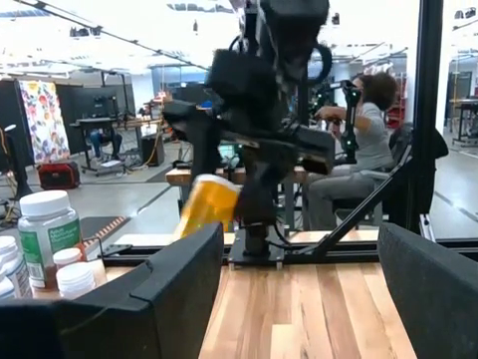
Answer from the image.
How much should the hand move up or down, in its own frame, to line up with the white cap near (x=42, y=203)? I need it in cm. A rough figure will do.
Go 10 centimetres down.
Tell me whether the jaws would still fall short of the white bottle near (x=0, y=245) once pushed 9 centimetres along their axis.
yes
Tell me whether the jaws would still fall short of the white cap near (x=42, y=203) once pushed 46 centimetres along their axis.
no
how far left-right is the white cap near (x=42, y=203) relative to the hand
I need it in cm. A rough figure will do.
Approximately 29 centimetres to the left.
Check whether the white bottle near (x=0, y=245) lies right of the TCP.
no
